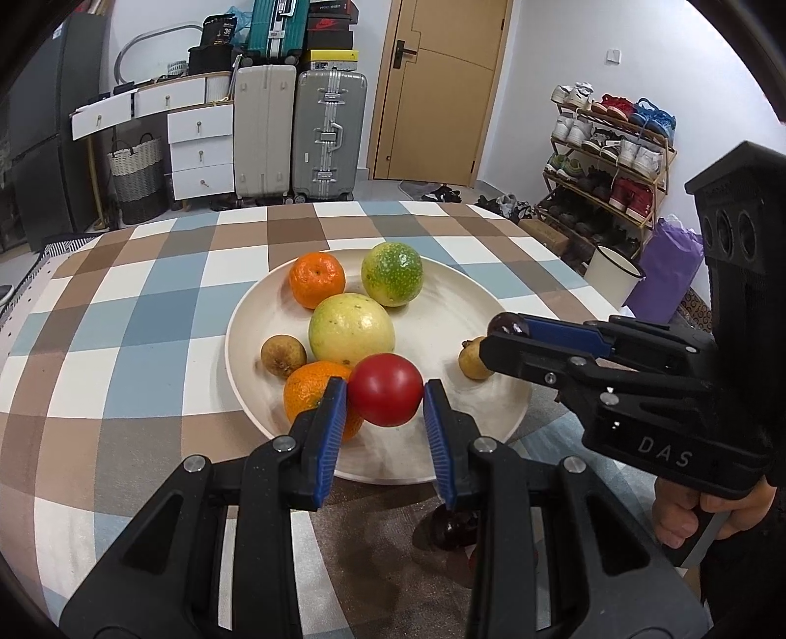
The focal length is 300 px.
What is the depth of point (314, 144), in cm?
152.6
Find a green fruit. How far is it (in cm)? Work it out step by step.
Pixel: (391, 271)
Endpoints: (392, 242), (392, 306)
Size in pixels = 306 - 242 = 64 px
Physical size ≈ 5.9 cm
Distance from the camera = focal length × physical size / size in pixels = 300 × 5.9 / 64 = 27.7 cm
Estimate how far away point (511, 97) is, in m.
2.029
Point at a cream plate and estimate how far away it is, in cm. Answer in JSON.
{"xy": [454, 309], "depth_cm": 30.1}
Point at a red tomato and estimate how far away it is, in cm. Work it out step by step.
Pixel: (386, 385)
Endpoints: (368, 422), (401, 357)
Size in pixels = √((401 - 368)² + (422 - 357)²) = 73 px
Physical size ≈ 3.2 cm
Distance from the camera = focal length × physical size / size in pixels = 300 × 3.2 / 73 = 13.2 cm
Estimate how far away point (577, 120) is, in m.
1.317
